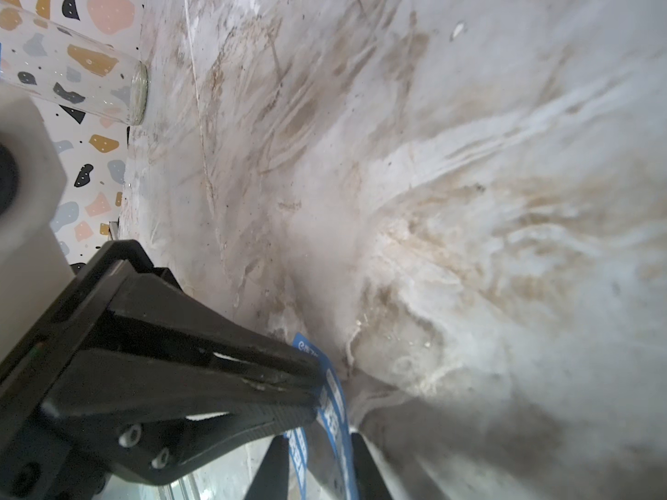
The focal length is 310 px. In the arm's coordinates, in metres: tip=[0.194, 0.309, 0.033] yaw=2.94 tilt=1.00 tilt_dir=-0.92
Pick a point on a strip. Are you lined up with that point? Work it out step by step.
Strip: pixel (333, 411)
Spot straight below the gripper: (361, 436)
Error right in the image ≈ -0.011 m
Error up in the image ≈ 0.006 m
Image right, in the arm's axes = (cos(yaw), sin(yaw)) = (cos(2.94), sin(2.94)) = (-0.980, 0.200)
Image up, in the arm's axes = (-sin(yaw), cos(yaw)) = (-0.200, -0.980)
Move = error right · image right + error up · image up = -0.011 · (-0.980, 0.200) + 0.006 · (-0.200, -0.980) = (0.010, -0.008) m
Target = tip + move = (0.194, 0.309) + (0.010, -0.008) = (0.204, 0.301) m
Distance to move = √(0.010² + (-0.008)²) = 0.013 m
Lined up (within 0.02 m)? 0.013 < 0.02, so yes
